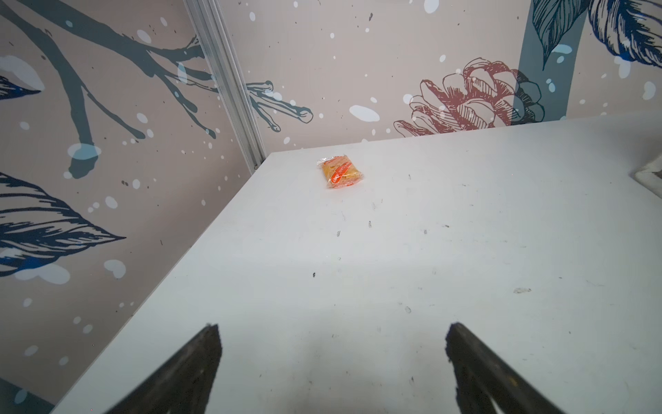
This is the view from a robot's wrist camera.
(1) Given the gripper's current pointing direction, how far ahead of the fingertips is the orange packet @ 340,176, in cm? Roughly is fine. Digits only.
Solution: 28
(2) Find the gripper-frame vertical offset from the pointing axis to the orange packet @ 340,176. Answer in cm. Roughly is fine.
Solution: down: 4
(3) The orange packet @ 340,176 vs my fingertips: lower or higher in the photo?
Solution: higher
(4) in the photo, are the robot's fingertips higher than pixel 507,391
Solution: yes
